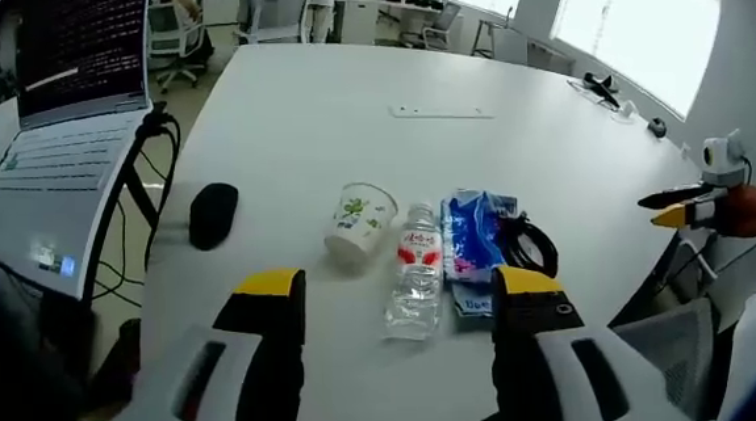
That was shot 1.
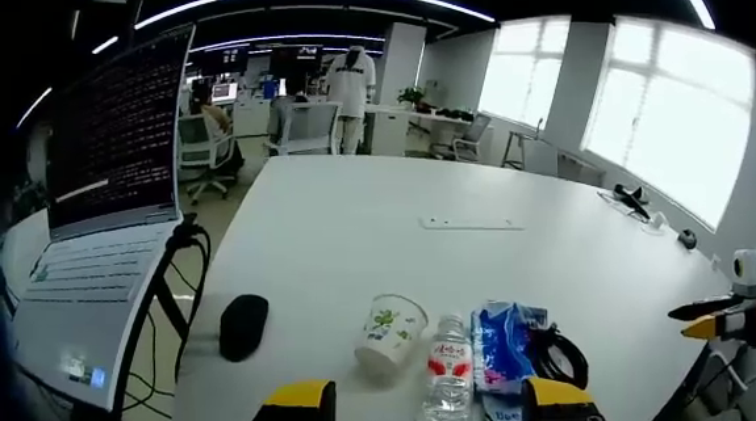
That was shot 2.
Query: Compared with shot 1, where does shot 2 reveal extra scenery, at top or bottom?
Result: top
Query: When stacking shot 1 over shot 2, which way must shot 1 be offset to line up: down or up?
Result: down
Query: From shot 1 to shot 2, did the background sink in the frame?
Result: yes
